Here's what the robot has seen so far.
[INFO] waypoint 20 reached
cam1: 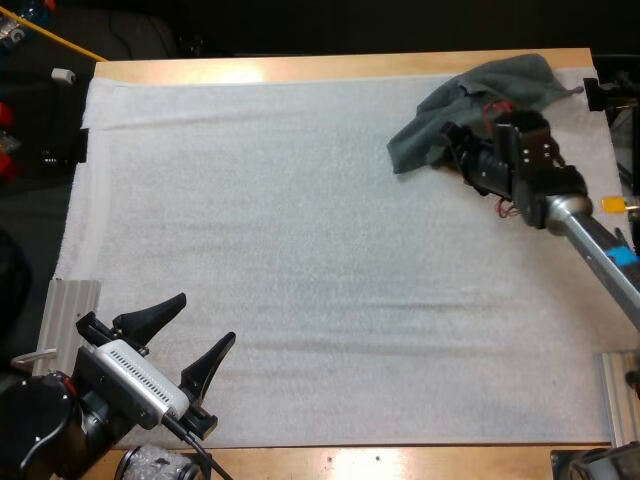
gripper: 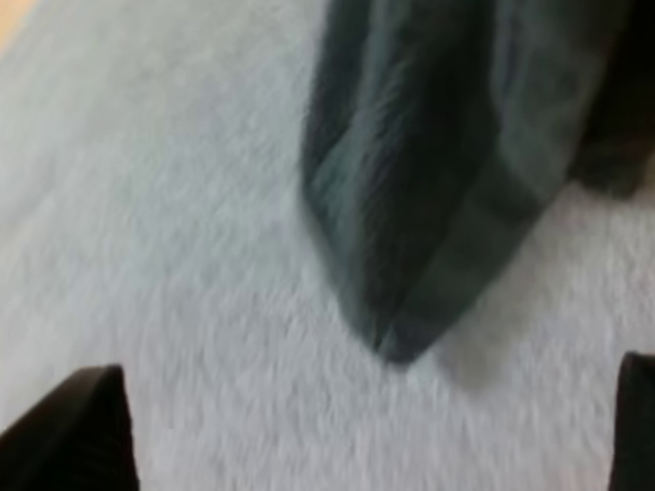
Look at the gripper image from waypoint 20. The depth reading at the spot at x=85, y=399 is 10.5cm.
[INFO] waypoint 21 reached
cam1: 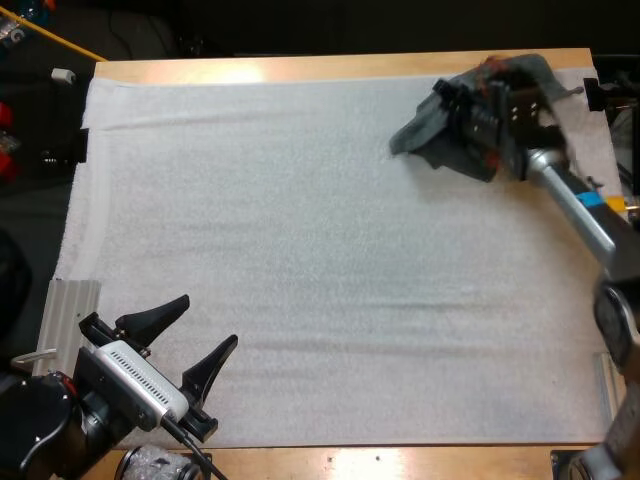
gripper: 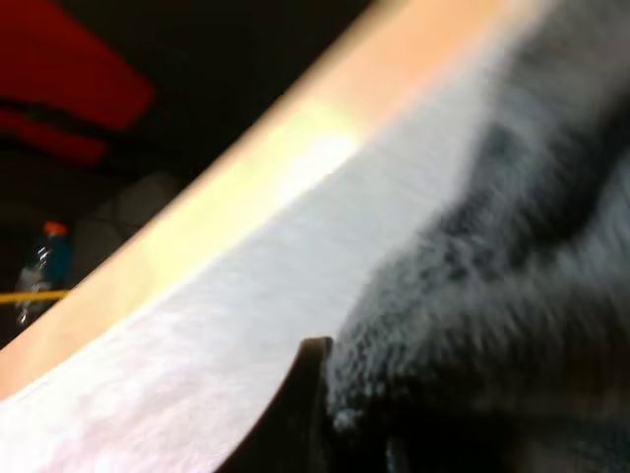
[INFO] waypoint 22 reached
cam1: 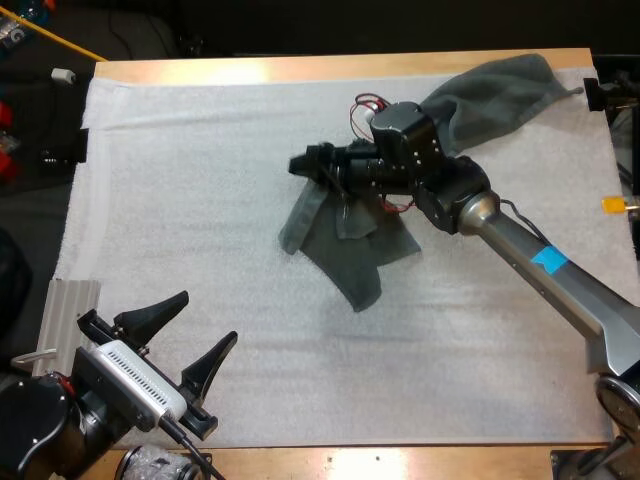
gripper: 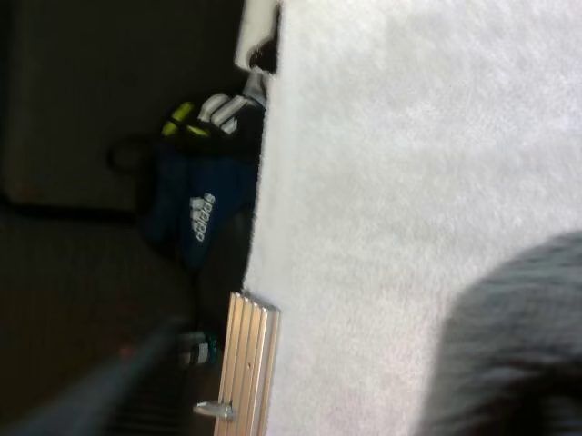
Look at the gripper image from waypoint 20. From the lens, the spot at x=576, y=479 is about 19.8cm away.
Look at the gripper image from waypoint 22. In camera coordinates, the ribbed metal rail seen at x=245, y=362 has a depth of 59.3cm.
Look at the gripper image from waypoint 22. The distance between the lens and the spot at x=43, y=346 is 129.1cm.
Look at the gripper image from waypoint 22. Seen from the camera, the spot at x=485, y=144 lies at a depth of 35.7cm.
